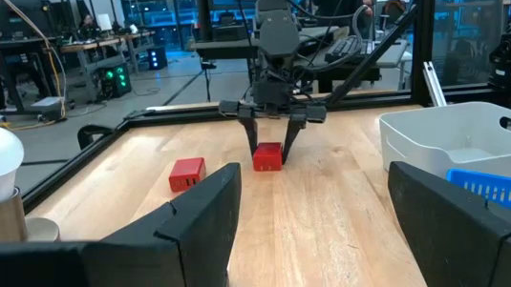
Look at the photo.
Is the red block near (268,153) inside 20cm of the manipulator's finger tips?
No.
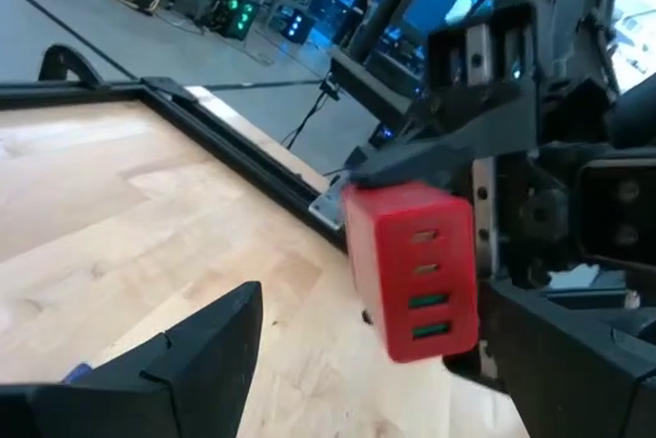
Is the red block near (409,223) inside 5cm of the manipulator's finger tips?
Yes.
